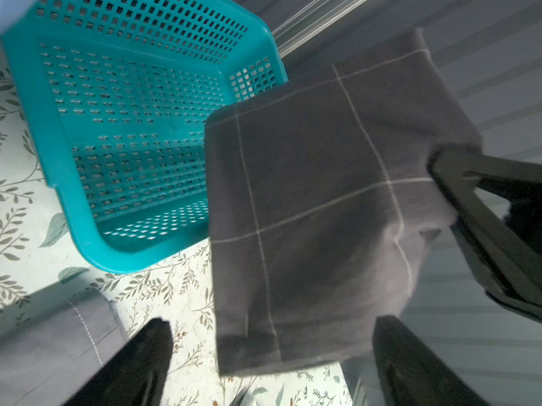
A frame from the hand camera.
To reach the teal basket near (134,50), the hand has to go left.
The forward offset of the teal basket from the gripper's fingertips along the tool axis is 31cm.
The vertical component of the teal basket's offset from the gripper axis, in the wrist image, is 8cm up.
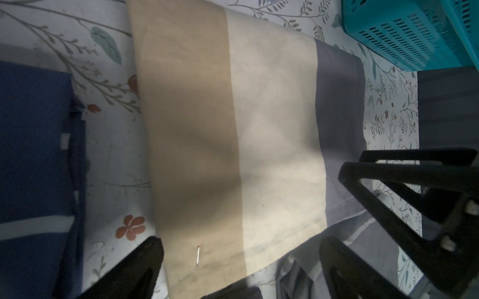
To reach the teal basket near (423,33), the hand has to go right.
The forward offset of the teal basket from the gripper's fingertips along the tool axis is 22cm.
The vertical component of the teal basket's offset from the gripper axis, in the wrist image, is 12cm up.
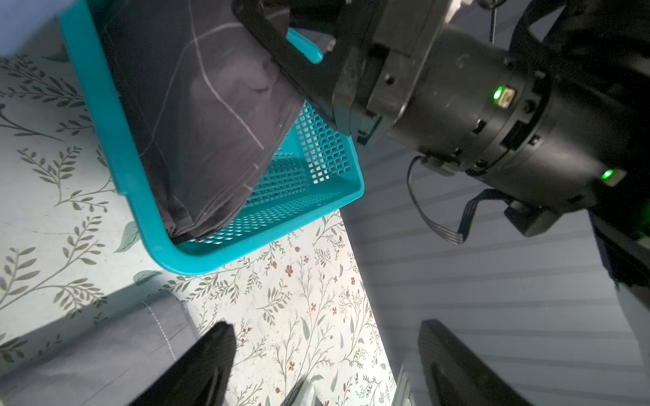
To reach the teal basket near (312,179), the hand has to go left.
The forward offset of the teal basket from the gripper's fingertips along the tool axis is 34cm.
